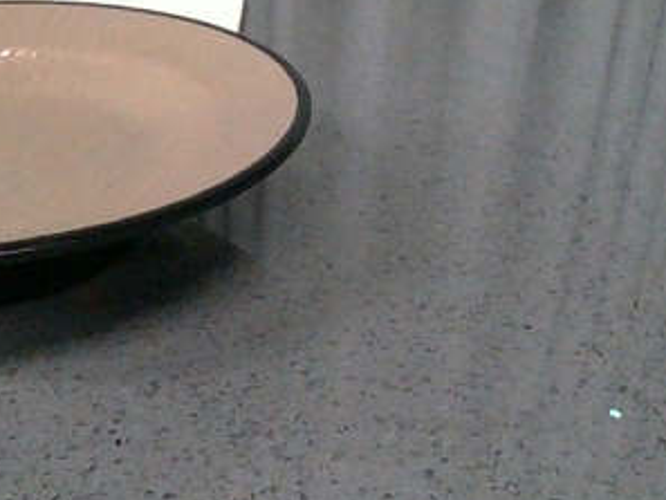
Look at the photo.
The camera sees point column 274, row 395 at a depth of 23.0 centimeters.
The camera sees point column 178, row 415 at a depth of 22.1 centimeters.
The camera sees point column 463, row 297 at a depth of 28.2 centimeters.
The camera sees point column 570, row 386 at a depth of 24.4 centimeters.
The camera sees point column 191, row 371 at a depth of 23.7 centimeters.
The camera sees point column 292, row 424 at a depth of 22.1 centimeters.
